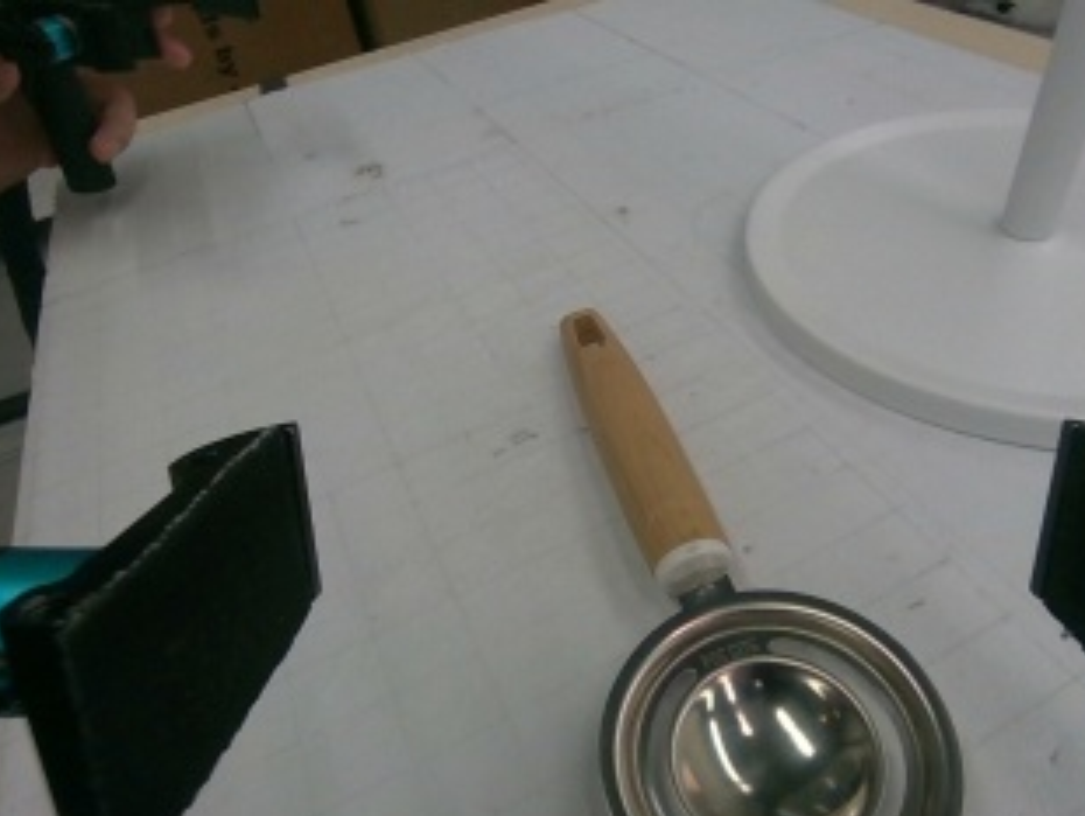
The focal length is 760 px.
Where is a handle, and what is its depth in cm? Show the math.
Position in the image: (649, 471)
Endpoints: (606, 465), (672, 432)
Size in pixels = sqrt((672 - 606)^2 + (465 - 432)^2) = 74 px
Actual size: about 2.1 cm
Distance = focal length * actual size / size in pixels = 760 * 2.1 / 74 = 21.6 cm
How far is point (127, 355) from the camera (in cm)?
31.8
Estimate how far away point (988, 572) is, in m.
0.195
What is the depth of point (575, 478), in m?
0.235
